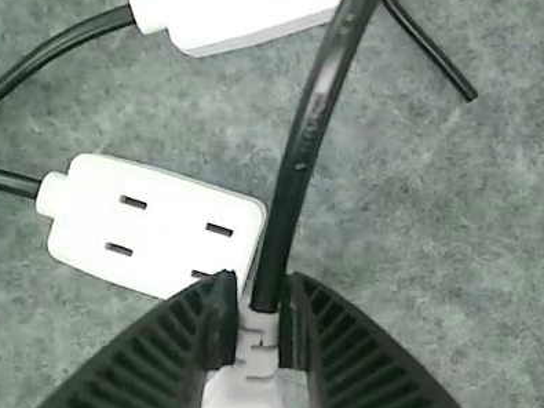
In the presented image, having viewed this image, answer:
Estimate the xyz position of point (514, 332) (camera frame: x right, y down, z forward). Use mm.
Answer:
(68, 36, 173)

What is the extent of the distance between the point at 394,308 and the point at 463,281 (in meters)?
0.021

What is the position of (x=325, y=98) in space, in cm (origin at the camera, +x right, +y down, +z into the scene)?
(1.0, -1.9, 10.9)

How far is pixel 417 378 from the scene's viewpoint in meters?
0.098

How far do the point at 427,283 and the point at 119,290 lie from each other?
0.280 ft

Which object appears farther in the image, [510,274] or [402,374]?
[510,274]

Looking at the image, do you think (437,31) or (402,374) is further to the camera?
(437,31)

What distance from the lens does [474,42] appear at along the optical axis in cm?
16.8

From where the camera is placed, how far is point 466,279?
17.2 cm

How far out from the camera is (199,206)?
0.498 feet

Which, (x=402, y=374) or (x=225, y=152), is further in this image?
(x=225, y=152)

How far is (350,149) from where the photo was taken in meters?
0.171

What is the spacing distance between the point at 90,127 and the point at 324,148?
6.4cm

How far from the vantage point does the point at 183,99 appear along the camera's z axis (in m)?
0.170

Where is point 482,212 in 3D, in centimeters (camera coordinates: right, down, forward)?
(5.9, 0.3, 17.1)

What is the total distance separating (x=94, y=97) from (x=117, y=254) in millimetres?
46

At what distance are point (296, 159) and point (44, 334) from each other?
3.96 inches

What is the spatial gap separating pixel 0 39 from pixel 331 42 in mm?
105

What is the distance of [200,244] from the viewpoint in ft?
0.499

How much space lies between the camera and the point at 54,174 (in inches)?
6.41

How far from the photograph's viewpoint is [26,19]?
170 mm
